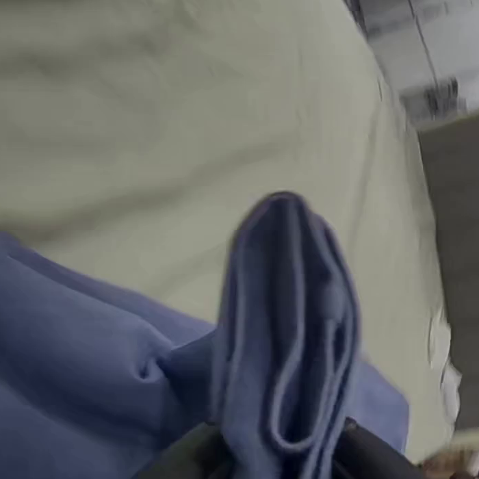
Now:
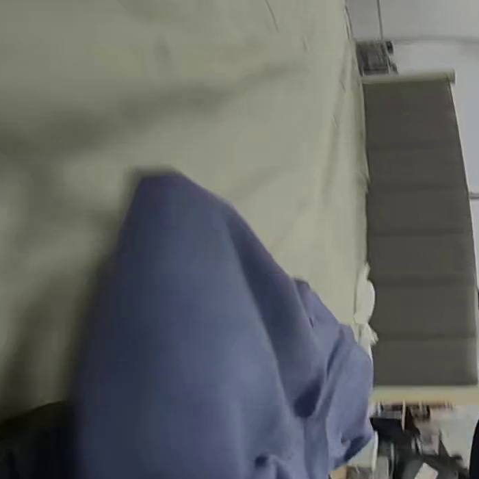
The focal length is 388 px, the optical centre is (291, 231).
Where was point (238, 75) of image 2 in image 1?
[202, 171]
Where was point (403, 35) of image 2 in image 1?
[464, 71]
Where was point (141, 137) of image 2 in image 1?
[105, 232]
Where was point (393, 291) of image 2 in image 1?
[477, 331]
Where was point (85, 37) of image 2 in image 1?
[54, 182]
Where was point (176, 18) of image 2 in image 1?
[128, 148]
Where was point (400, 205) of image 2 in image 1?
[471, 245]
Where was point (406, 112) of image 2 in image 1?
[460, 150]
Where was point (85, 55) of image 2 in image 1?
[56, 193]
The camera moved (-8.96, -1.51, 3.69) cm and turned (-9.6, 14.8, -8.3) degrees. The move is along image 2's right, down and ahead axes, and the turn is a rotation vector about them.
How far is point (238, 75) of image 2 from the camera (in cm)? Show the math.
In image 1: (202, 171)
Lens distortion: too large to triangulate
Depth ≈ 19.5 cm
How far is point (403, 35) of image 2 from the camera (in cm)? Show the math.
In image 1: (464, 71)
Lens distortion: too large to triangulate
Depth ≈ 269.3 cm
